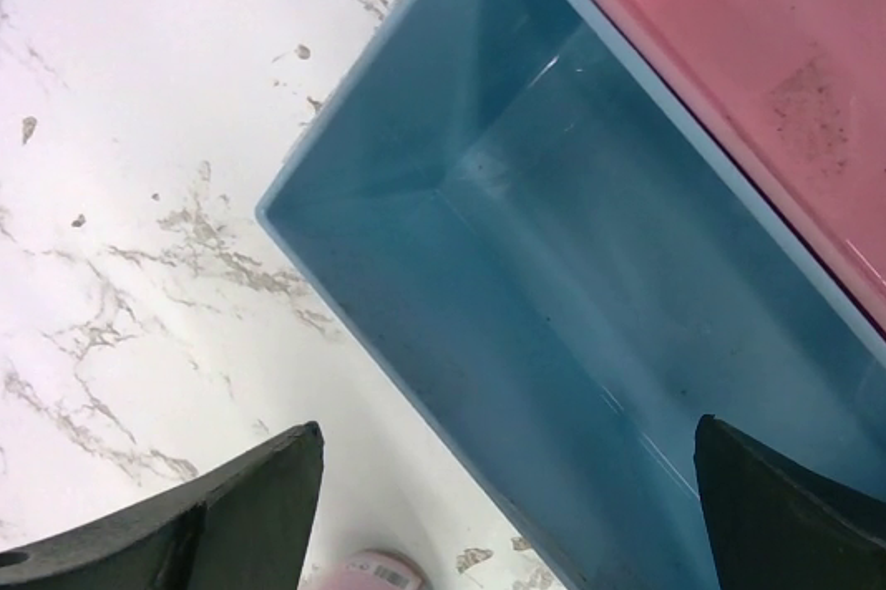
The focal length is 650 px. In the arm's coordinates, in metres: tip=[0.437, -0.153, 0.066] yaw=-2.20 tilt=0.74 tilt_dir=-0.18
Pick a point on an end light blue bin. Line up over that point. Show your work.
End light blue bin: pixel (550, 262)
Going straight down, the gripper lands at: (506, 438)
Offset right in the picture ≈ -0.004 m
Offset up in the picture ≈ 0.036 m
Picture right, in the arm's axes = (cos(yaw), sin(yaw)) = (cos(-2.20), sin(-2.20)) = (-0.589, -0.808)
Picture up, in the arm's axes = (-sin(yaw), cos(yaw)) = (0.808, -0.589)
Move = offset right × picture right + offset up × picture up = -0.004 × (-0.589, -0.808) + 0.036 × (0.808, -0.589) = (0.031, -0.018) m
Target = tip + move = (0.437, -0.153) + (0.031, -0.018) = (0.468, -0.171) m
Length of the move = √(0.031² + (-0.018)²) = 0.036 m
Lined up before moving (within 0.02 m)? 0.036 ≥ 0.02, so no
